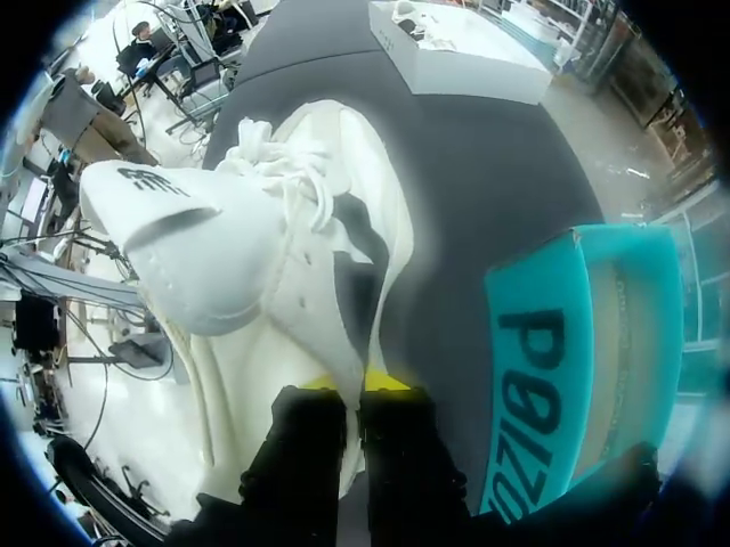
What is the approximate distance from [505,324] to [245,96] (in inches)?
23.86

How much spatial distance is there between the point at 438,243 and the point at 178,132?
2.453 meters

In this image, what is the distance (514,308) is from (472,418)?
147 millimetres

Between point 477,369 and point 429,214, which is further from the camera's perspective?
point 429,214

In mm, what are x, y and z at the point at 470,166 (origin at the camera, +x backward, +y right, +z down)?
(-285, 158, -153)

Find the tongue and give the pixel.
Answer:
(188, 244)

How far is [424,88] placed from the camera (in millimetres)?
304

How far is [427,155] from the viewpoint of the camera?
29.4 centimetres

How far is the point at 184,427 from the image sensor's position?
91.3 cm

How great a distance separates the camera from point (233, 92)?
380 millimetres

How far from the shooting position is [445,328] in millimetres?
253

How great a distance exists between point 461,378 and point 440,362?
3.4 cm

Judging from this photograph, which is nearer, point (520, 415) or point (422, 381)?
point (520, 415)

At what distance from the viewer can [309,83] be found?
350mm

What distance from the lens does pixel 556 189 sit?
0.266 meters

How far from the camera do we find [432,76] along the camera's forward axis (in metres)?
0.277

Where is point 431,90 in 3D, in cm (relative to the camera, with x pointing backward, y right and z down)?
(-30.8, 12.8, -32.0)

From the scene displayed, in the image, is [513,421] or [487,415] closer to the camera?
[513,421]
